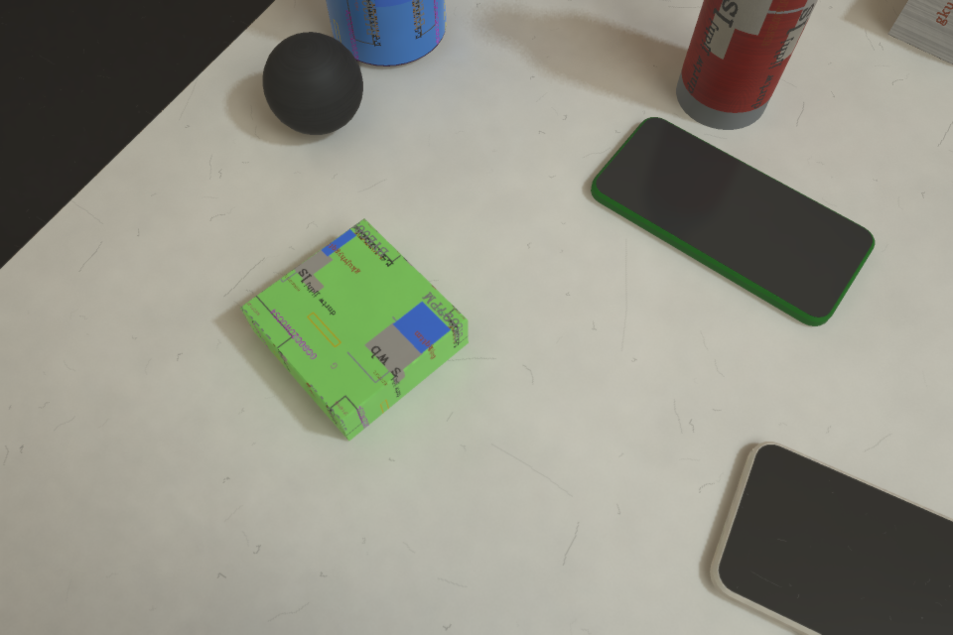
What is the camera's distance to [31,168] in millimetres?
1518

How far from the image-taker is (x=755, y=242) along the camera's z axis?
0.42 m

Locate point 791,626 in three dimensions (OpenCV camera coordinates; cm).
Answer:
(13.6, 13.3, 33.1)

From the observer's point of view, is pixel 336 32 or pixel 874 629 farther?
pixel 336 32

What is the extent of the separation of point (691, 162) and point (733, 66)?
5.5cm

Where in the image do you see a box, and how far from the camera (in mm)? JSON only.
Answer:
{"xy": [356, 326], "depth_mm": 372}

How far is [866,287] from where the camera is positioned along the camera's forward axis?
0.41 meters

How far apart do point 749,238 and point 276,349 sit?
0.26 m

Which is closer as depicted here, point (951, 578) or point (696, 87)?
point (951, 578)

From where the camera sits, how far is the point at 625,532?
35.6 centimetres

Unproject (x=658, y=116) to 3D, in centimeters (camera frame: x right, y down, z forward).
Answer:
(11.1, -12.3, 46.9)

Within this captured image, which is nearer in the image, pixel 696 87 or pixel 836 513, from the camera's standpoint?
pixel 836 513

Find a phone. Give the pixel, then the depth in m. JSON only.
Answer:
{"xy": [735, 219], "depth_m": 0.424}

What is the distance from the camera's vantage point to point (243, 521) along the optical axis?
358 millimetres

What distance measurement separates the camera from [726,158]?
444mm

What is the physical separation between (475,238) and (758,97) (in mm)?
183

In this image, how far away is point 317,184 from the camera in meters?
0.45

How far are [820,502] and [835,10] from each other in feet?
1.11

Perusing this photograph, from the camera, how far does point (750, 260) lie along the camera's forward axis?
1.353 feet
